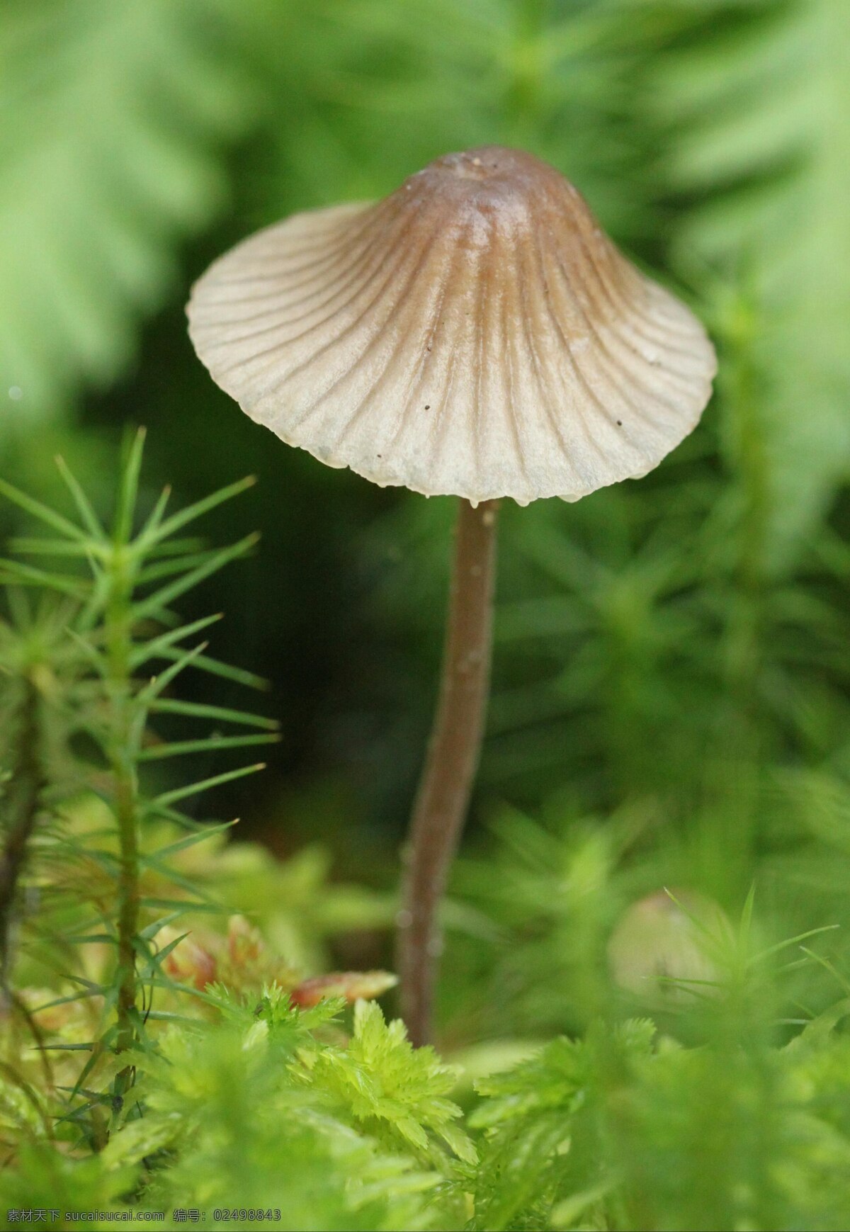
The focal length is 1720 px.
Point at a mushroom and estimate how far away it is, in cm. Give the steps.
Position in the image: (453, 398)
Edge pixels: (423, 1038), (453, 158)
Span in the image = √((453 − 423)² + (1038 − 158)²) = 881 px
Physical span ≈ 4.5 cm
Distance = focal length × physical span ÷ span in the image = 1720 × 4.5 ÷ 881 = 8.8 cm
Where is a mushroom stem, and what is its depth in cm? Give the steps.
Position in the image: (450, 759)
Edge pixels: (413, 1040), (486, 500)
Span in the image = √((486 − 413)² + (1040 − 500)²) = 545 px
Physical span ≈ 3.2 cm
Distance = focal length × physical span ÷ span in the image = 1720 × 3.2 ÷ 545 = 10.1 cm
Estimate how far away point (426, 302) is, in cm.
8.7
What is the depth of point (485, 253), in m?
0.09
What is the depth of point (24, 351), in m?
0.12
